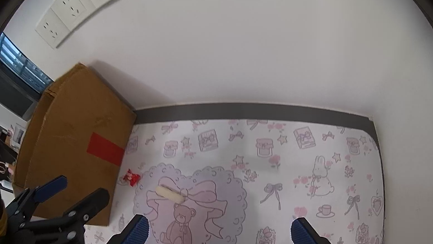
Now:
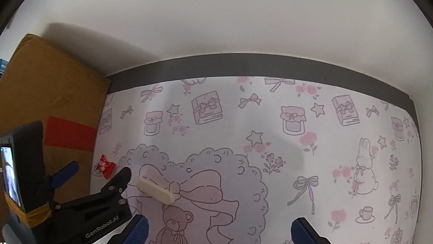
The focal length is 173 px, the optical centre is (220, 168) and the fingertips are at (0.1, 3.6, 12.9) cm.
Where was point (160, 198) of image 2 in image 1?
[173, 199]
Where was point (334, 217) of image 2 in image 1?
[297, 212]
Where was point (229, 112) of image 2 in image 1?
[222, 144]
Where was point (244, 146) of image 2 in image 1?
[231, 165]
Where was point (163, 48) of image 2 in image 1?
[178, 95]
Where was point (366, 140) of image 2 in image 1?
[321, 157]
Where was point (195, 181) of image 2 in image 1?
[198, 188]
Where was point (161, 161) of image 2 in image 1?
[175, 174]
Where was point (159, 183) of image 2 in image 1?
[173, 189]
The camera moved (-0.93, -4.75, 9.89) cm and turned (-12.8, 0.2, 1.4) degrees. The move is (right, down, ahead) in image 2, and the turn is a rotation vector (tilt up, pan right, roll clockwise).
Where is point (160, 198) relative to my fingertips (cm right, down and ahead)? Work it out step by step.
Match in image 1: (173, 199)
Lens distortion: small
Without the rotation = (173, 199) rotated by (12.8, -0.2, -1.4) degrees = (173, 161)
Parallax in y = 161 − 198 = -37 px
Pixels from centre = 161 − 168 = -7 px
Depth = (focal length × move down − pixels from centre × move ahead) / parallax = (173 × (-4.75) − (-7) × 9.89) / (-37) = (-821.75 − (-69.23)) / (-37) = -752.52 / (-37) = 20.3 cm
Right of the camera ≈ -7.4 cm
Down from the camera ≈ 3.7 cm
From the fingertips = (right, down, depth) − fingertips = (-7.4, 3.7, 20.3) − (0.1, 3.6, 12.9) = (-7.5, 0.1, 7.4) cm
Between the fingers? no
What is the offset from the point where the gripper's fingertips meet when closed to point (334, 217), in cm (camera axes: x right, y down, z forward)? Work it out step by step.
Match in image 1: (297, 212)
Lens distortion: too large to triangulate
Depth by eye ≈ 16.4 cm
Right of the camera ≈ 13.5 cm
Down from the camera ≈ 5.8 cm
From the fingertips = (right, down, depth) − fingertips = (13.5, 5.8, 16.4) − (0.1, 3.6, 12.9) = (13.4, 2.2, 3.5) cm
Between the fingers? no
